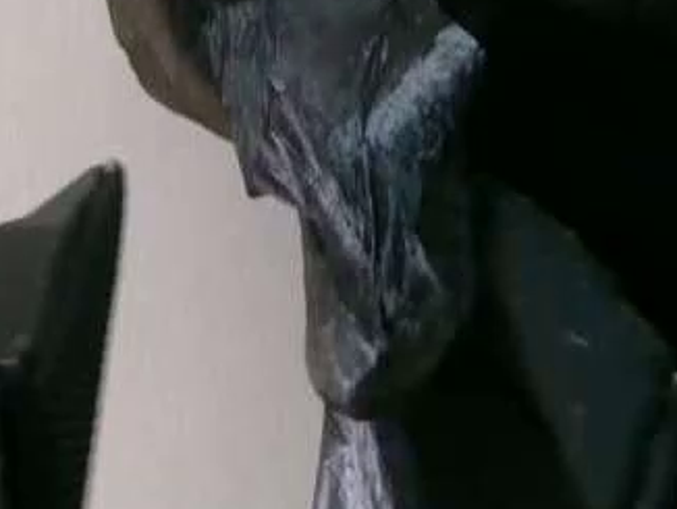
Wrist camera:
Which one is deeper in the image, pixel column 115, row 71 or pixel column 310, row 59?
pixel column 115, row 71

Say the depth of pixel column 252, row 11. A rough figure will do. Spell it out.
thirteen centimetres

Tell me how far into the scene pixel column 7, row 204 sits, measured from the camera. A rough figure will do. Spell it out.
twenty-five centimetres

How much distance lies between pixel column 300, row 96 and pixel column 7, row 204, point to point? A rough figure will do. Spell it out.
eighteen centimetres

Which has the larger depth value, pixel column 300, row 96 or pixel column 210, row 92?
pixel column 210, row 92

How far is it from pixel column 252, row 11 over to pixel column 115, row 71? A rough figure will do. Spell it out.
nine centimetres

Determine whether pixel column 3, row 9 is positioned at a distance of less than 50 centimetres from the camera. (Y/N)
Y

